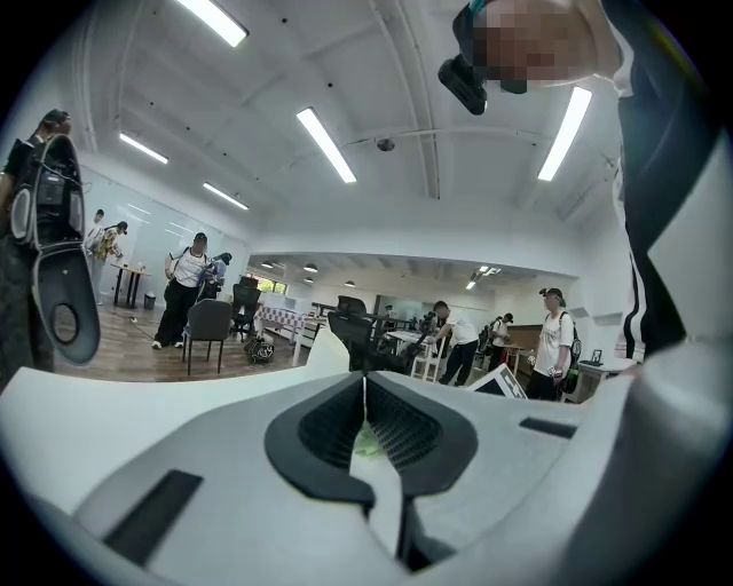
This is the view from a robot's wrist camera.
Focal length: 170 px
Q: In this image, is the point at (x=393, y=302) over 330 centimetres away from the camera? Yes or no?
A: yes
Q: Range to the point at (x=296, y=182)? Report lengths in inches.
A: Depth: 143 inches.
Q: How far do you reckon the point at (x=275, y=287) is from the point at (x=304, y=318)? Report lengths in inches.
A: Around 172 inches.
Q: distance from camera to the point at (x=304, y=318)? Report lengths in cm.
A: The depth is 238 centimetres.
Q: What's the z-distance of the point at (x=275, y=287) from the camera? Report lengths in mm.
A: The point at (x=275, y=287) sits about 5970 millimetres away.
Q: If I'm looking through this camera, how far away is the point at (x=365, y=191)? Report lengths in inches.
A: It's 142 inches away.
